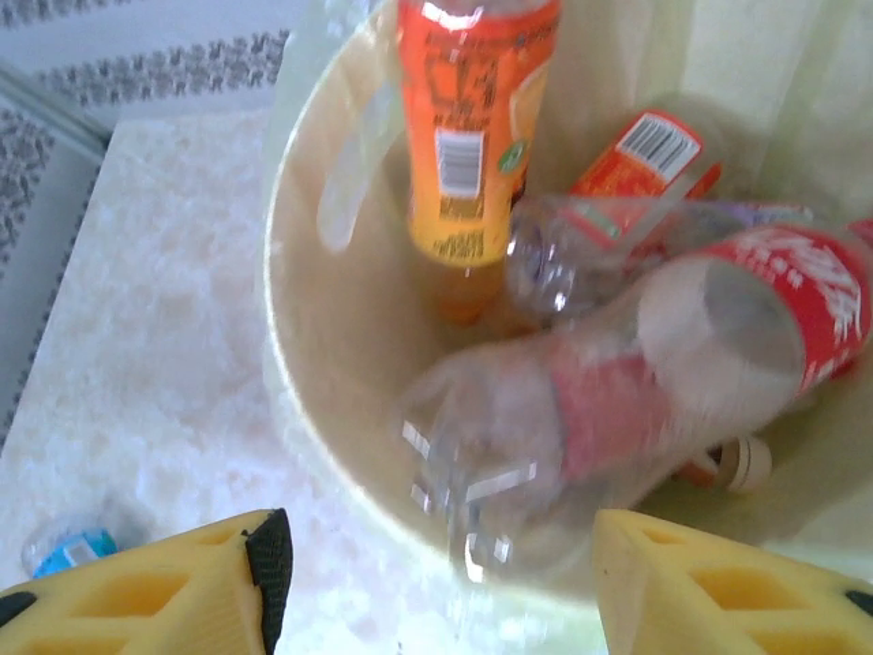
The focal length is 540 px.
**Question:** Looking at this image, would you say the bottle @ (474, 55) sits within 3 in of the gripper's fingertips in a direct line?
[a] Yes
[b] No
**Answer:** [b]

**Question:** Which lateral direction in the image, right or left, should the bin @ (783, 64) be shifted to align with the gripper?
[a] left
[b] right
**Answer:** [a]

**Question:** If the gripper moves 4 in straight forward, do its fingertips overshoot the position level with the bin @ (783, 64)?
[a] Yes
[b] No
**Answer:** [b]

